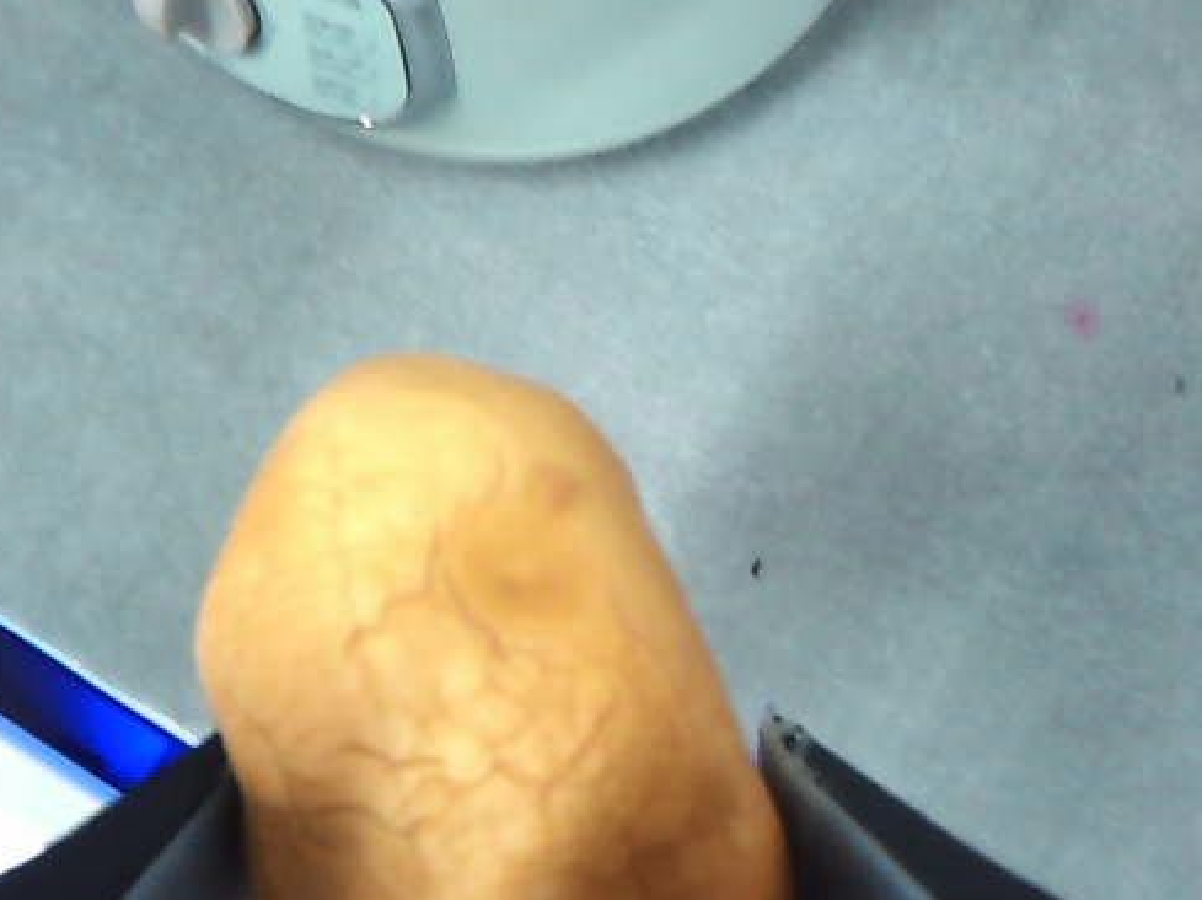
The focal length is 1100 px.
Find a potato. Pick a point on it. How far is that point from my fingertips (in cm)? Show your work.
Where the fingertips would meet: at (532, 741), depth ≈ 13.4 cm
Potato: at (490, 751), depth ≈ 9.0 cm
Ahead = object depth - fingertip depth = 9.0 - 13.4 = -4.4 cm
Right of the fingertips ≈ -0.3 cm
Down from the fingertips ≈ -0.8 cm
Straight-line distance = √(ahead² + right² + down²) = √((-4.4)² + (-0.3)² + (-0.8)²) = 4.5 cm
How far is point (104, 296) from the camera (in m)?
0.34
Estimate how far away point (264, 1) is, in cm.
26.1
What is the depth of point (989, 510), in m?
0.35
